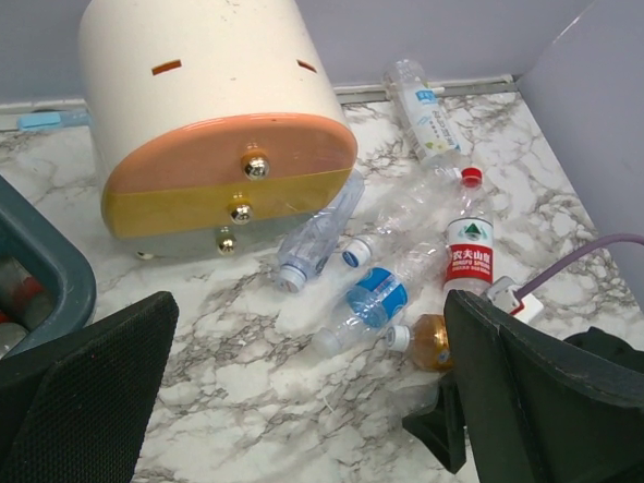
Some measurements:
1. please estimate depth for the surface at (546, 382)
Somewhere near 3.3 in.
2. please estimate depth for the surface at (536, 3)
Somewhere near 28.7 in.
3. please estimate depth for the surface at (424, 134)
Somewhere near 27.2 in.
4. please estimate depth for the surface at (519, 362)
Somewhere near 3.7 in.
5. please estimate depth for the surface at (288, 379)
Somewhere near 20.8 in.
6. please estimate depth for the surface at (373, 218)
Somewhere near 25.8 in.
